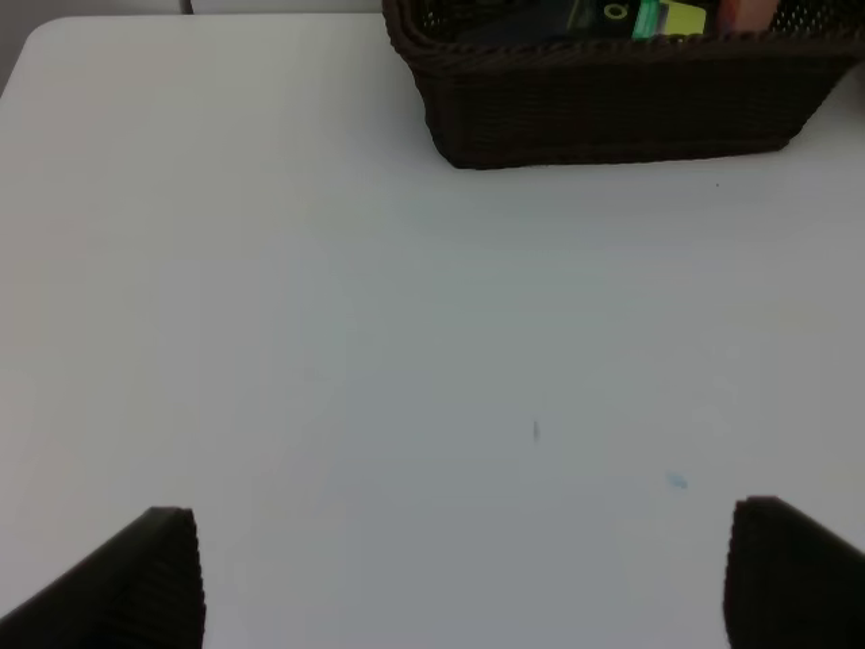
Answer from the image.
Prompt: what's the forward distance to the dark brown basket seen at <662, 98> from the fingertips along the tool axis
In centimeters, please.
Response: 39.8 cm more.

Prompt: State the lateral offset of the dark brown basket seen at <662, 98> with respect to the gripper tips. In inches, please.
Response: It's 5.1 in right.

